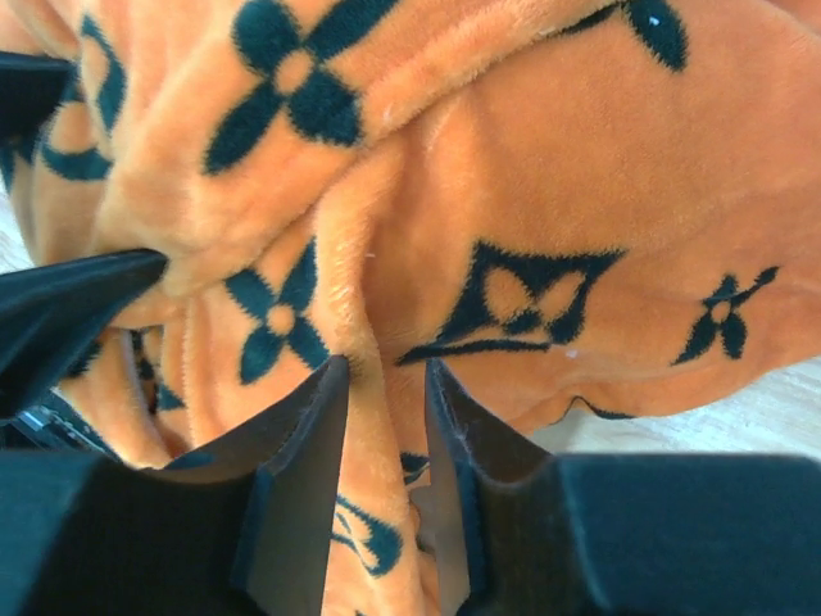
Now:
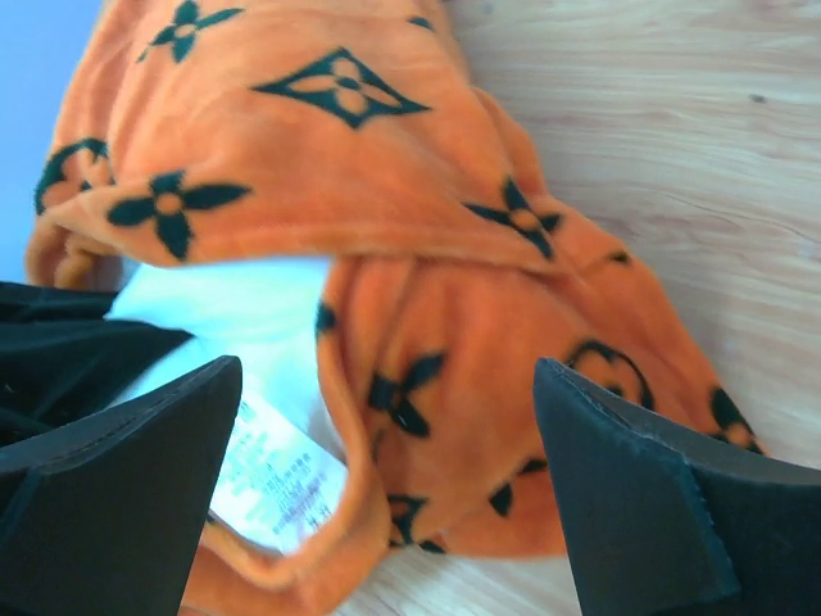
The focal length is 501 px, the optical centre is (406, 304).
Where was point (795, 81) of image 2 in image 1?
out of view
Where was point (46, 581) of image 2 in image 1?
on the gripper
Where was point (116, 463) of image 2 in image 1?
on the gripper
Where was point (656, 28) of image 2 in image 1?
out of view
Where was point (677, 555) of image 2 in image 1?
on the gripper
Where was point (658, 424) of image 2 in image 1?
on the gripper
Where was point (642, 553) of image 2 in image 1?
on the gripper
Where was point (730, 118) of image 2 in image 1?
out of view
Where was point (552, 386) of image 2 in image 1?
on the gripper
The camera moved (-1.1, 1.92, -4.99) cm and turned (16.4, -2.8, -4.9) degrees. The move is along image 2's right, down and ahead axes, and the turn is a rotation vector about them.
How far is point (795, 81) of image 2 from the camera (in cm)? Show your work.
In image 1: out of view, so can't triangulate
Estimated depth ≈ 31.9 cm
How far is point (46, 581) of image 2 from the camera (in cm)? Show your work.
In image 1: it moves with the camera, so can't triangulate
Estimated depth ≈ 7.2 cm
